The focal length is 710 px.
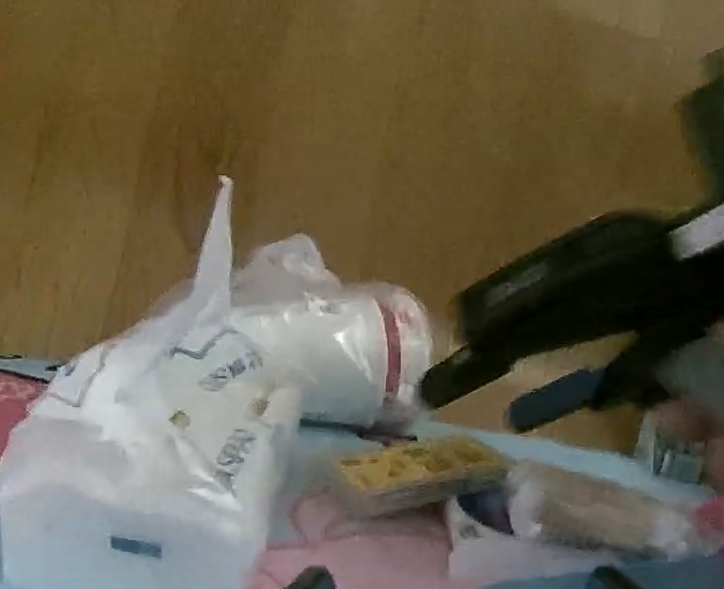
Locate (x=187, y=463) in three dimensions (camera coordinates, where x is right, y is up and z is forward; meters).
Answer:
(-0.053, -0.048, 0.202)

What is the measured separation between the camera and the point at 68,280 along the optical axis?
0.489 m

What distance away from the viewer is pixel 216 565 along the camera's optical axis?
7.66 inches

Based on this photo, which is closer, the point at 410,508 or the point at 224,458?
the point at 224,458

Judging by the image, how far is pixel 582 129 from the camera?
1.615ft

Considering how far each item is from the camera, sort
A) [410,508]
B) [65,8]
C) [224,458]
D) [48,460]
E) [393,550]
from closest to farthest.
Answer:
[48,460] < [224,458] < [393,550] < [410,508] < [65,8]

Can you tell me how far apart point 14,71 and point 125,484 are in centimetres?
41.3

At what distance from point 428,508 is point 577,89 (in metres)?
0.328

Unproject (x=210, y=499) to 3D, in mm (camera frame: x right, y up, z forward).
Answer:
(-45, -58, 197)

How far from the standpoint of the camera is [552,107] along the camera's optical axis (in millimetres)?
489

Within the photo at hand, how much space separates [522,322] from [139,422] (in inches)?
5.12

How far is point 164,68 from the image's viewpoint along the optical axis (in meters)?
0.481

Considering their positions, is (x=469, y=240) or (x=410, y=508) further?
(x=469, y=240)

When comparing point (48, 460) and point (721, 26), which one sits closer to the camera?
point (48, 460)

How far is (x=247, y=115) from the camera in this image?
1.605 ft

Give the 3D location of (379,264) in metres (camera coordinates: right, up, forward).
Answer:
(0.012, 0.021, 0.508)

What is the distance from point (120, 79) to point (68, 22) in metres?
0.066

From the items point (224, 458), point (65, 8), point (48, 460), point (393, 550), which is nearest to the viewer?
point (48, 460)

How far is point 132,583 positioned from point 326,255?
13.17 inches

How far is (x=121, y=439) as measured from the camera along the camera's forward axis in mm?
195

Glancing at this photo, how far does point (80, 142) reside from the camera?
48.6 cm

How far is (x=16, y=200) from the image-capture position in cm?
48.4

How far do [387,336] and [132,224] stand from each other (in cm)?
21.8
